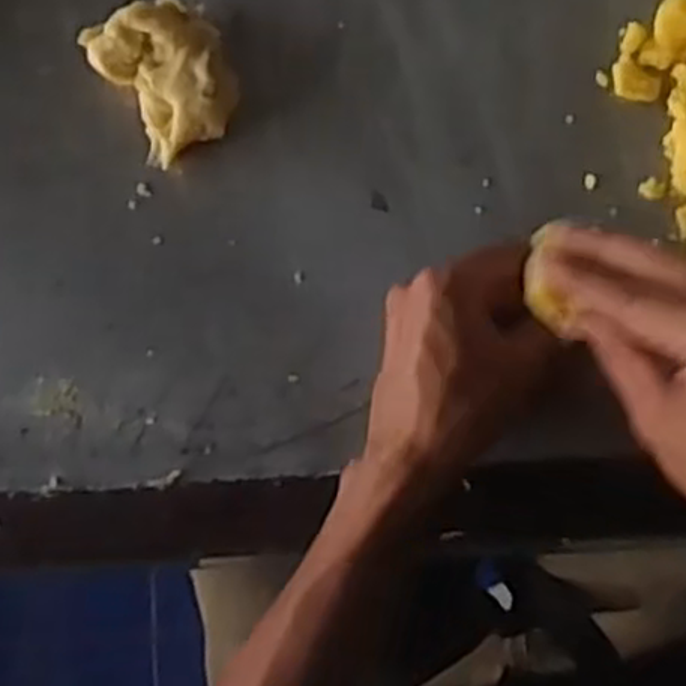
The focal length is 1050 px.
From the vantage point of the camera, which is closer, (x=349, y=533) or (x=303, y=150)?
(x=349, y=533)

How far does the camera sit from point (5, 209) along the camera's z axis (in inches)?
22.18

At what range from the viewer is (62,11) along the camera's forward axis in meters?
0.572

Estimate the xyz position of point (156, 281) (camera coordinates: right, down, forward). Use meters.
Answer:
(-0.095, -0.032, 0.547)

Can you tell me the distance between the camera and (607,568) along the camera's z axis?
1.821 feet

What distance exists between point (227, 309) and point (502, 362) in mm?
156

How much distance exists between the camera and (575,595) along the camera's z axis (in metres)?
0.560

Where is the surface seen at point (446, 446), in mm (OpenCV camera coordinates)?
(44, 44, 441)

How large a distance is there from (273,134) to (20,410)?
0.627ft

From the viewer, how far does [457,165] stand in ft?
1.743

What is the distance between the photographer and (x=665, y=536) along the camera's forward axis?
544 millimetres

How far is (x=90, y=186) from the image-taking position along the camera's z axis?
0.558 m

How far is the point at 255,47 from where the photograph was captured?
55.7 centimetres

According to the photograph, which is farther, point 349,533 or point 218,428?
point 218,428

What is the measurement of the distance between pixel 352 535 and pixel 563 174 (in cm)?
21.5

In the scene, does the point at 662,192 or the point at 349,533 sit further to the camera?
the point at 662,192

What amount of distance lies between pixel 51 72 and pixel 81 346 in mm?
148

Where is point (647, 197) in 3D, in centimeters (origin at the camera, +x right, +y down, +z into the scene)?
(15.2, -7.3, 51.5)

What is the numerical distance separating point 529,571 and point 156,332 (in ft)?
0.777

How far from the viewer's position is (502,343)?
0.450m

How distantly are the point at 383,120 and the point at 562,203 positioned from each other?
0.101m
